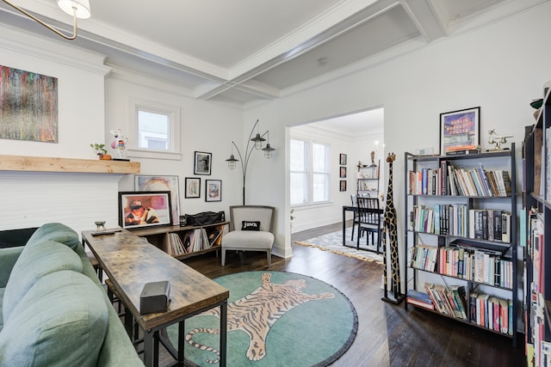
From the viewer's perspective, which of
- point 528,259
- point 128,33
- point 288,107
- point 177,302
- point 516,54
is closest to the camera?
point 177,302

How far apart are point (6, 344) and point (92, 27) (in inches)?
113

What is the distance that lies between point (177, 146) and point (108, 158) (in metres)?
1.09

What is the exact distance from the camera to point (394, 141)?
9.39 feet

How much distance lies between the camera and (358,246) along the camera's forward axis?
456 cm

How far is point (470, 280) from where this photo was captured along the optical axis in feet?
6.88

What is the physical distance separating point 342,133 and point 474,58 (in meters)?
4.98

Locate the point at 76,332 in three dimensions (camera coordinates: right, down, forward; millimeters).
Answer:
(-552, 413, 686)

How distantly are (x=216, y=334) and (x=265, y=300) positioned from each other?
2.29ft

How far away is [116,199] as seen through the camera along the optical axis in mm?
3234

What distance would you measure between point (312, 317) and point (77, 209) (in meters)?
2.94

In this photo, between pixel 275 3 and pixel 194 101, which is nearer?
pixel 275 3

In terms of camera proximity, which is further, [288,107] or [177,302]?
[288,107]

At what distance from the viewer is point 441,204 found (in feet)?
8.18

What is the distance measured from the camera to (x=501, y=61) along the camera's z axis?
7.21 feet

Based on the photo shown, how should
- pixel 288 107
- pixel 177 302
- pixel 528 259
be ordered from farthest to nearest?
pixel 288 107
pixel 528 259
pixel 177 302

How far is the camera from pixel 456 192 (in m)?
2.25

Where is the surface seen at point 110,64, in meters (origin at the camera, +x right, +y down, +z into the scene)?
(-2.18, -1.57, 3.27)

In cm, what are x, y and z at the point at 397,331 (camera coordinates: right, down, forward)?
(105, 128, 214)

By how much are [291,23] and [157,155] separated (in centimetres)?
263

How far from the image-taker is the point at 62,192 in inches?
112

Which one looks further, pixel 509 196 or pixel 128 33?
pixel 128 33

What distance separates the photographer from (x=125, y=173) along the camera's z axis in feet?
10.3
